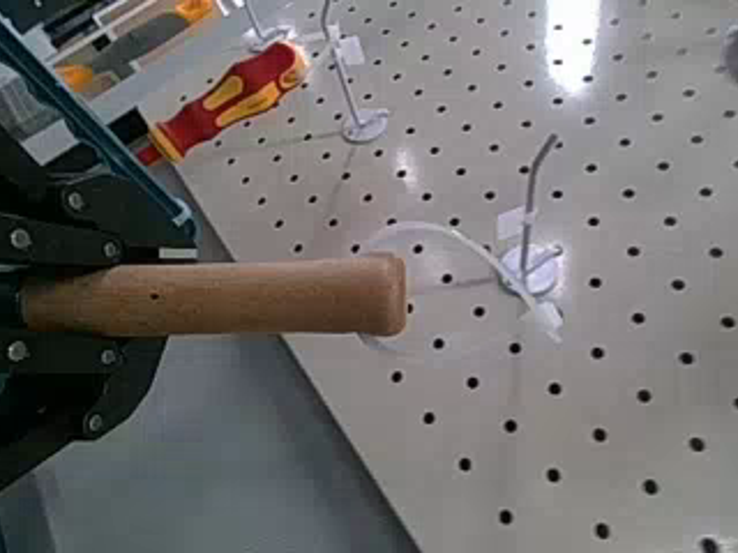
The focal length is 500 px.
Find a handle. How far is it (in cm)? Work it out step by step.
Pixel: (266, 74)
Edge pixels: (164, 153), (298, 51)
Apparent span = sqrt((298 - 164)^2 + (153 - 51)^2) = 168 px
Actual span: about 9.7 cm
Depth = focal length * actual span / apparent span = 500 * 9.7 / 168 = 28.9 cm
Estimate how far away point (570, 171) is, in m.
0.311
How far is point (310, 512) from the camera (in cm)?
27.2
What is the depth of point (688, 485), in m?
0.214
